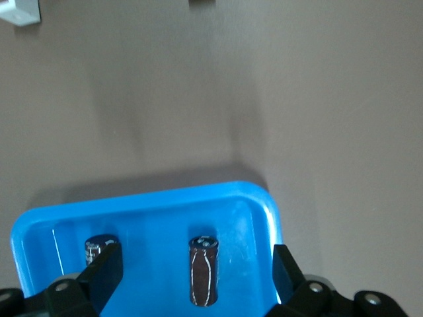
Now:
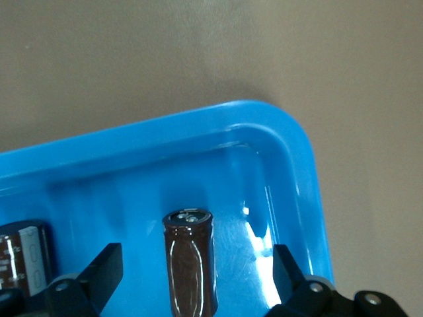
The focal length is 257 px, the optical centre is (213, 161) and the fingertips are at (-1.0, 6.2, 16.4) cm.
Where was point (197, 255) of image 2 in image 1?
[208, 266]
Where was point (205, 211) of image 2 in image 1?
[214, 238]
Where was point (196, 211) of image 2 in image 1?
[209, 238]
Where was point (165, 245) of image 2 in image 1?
[189, 257]
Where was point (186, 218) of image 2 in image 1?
[202, 243]
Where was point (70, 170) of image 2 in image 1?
[131, 211]
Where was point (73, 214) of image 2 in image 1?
[132, 233]
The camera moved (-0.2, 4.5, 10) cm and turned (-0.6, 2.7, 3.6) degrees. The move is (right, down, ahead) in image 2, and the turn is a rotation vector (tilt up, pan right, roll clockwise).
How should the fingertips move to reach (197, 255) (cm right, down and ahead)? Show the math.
In image 1: (208, 266)
Lens distortion: small
Corrected for the turn = (208, 266) rotated by (0.6, -2.7, -3.6) degrees = (202, 264)
Shift in y = 264 − 255 = 9 px, too small to triangulate
Depth by eye ≈ 14.0 cm
Right of the camera = (x − centre x) × depth / focal length = (197 − 213) × 14.0 / 257 = -0.9 cm
Down from the camera = (y − centre y) × depth / focal length = (255 − 161) × 14.0 / 257 = 5.1 cm
Offset = (right, down, depth) − fingertips = (-0.9, 5.1, 14.0) − (-1.0, 6.2, 16.4) = (0.1, -1.1, -2.4) cm
Would closing now pinch that exact spot? maybe
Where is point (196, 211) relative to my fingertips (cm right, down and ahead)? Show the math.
In image 1: (209, 238)
Lens distortion: small
Corrected for the turn = (209, 238) rotated by (0.6, -2.7, -3.6) degrees = (202, 236)
Shift in y = 236 − 211 = 25 px
Pixels from centre = 236 − 161 = 75 px
Depth = (focal length × move down − pixels from centre × move ahead) / shift = (257 × 4.5 − 75 × 10) / 25 = (1156.5 − 750) / 25 = 406.5 / 25 = 16.3 cm
Right of the camera = (x − centre x) × depth / focal length = (196 − 213) × 16.3 / 257 = -1.1 cm
Down from the camera = (y − centre y) × depth / focal length = (211 − 161) × 16.3 / 257 = 3.2 cm
Offset = (right, down, depth) − fingertips = (-1.1, 3.2, 16.3) − (-1.0, 6.2, 16.4) = (-0.1, -3.0, -0.1) cm
Would closing now pinch that exact spot? no
